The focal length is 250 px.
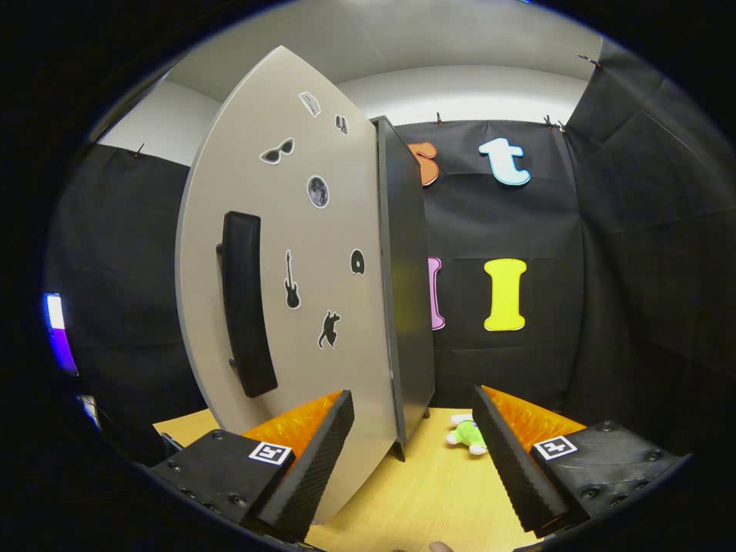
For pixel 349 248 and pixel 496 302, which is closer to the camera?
pixel 349 248

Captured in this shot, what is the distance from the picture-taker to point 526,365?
72.4cm

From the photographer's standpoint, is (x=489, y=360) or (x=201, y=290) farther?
(x=489, y=360)

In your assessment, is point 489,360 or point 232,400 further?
point 489,360

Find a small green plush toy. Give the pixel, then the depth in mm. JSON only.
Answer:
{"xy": [466, 435], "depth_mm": 443}

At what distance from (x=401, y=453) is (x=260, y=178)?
657 millimetres

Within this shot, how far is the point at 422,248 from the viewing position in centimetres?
64.5

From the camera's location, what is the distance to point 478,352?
79.0cm

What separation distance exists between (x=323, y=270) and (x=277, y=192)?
4.51 inches

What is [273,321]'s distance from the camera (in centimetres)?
20.8

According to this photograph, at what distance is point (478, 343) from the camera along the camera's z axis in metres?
0.79

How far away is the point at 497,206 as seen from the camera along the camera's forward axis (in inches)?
29.82

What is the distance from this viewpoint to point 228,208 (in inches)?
6.58

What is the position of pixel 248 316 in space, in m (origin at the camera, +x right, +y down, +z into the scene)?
(-0.080, 0.029, 0.148)

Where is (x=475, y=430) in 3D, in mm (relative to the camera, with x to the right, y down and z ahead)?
(244, 431, 440)

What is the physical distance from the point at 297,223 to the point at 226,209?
8.9 cm

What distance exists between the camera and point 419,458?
0.44m
